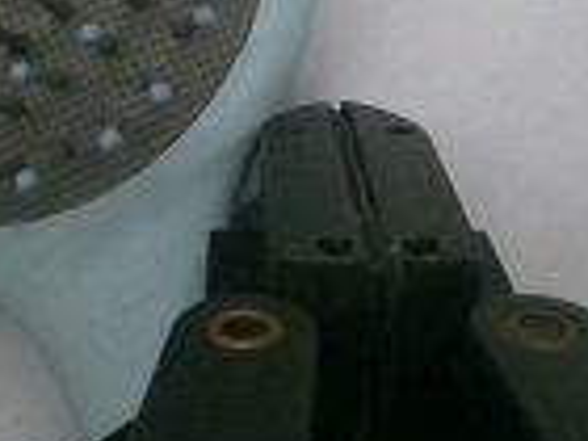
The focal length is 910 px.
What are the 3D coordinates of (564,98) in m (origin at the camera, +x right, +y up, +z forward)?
(0.035, 0.016, 0.118)

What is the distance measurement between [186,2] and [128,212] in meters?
0.022

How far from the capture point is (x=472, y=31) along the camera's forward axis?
119mm

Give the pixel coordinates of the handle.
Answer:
(119, 333)

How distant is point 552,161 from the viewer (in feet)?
0.385

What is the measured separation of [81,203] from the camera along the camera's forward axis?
9.0 centimetres

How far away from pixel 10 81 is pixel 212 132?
0.068 feet

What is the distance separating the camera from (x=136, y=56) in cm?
9.1

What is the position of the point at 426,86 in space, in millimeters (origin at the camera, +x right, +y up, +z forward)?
(17, 17, 118)

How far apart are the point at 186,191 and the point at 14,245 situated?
1.8 centimetres

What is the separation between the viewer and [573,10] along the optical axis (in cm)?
12.0

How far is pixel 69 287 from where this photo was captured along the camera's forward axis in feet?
0.300

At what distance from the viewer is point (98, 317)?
92 millimetres

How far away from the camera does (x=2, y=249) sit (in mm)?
92
